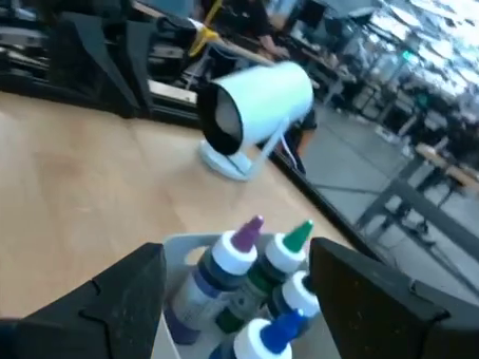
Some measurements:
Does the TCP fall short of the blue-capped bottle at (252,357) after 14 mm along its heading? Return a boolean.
true

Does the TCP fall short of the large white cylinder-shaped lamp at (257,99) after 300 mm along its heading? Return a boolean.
true

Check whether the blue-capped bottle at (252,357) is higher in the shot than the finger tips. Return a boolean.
false

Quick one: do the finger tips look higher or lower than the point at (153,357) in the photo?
higher

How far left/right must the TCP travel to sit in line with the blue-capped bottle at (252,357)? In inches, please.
0.5 in to the right

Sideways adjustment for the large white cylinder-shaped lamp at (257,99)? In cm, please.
5.9 cm to the right

